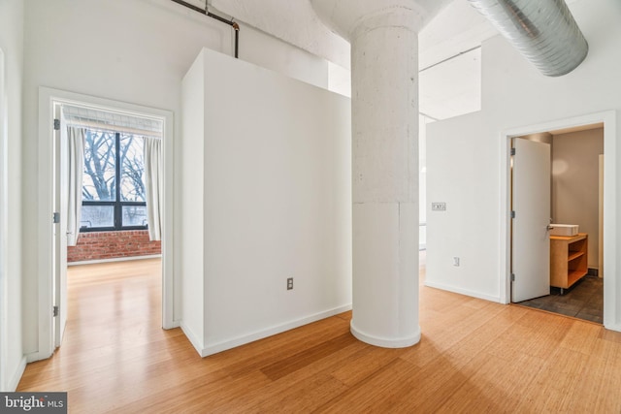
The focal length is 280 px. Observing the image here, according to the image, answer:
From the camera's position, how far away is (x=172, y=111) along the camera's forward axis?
2848 millimetres

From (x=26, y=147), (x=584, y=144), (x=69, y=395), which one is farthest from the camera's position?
(x=584, y=144)

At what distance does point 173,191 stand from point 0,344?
1.62m

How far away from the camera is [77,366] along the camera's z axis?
2.17 m

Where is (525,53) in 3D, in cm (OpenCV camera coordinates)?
(205, -146, 268)

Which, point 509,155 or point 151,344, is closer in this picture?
point 151,344

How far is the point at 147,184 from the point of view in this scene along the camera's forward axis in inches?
249

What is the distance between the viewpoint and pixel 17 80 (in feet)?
6.58

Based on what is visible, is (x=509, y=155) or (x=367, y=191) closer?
(x=367, y=191)

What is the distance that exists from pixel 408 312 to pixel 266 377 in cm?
132

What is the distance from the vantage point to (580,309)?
331cm

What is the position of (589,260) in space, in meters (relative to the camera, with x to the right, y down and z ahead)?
(4.94, 0.95, 4.97)

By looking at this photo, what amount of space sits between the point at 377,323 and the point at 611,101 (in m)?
3.21

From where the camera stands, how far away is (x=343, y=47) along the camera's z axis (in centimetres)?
371

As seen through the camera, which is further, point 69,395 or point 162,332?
point 162,332

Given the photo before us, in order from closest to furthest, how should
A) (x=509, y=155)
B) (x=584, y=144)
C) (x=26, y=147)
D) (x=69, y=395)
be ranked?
(x=69, y=395), (x=26, y=147), (x=509, y=155), (x=584, y=144)

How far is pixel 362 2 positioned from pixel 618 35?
8.70 feet

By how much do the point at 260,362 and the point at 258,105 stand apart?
7.29 feet

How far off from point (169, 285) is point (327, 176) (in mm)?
1994

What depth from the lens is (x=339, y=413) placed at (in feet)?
5.48

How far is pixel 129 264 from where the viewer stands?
19.9 ft

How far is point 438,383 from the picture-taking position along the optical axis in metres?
1.96

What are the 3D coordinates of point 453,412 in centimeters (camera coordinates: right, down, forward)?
(86, 123, 168)
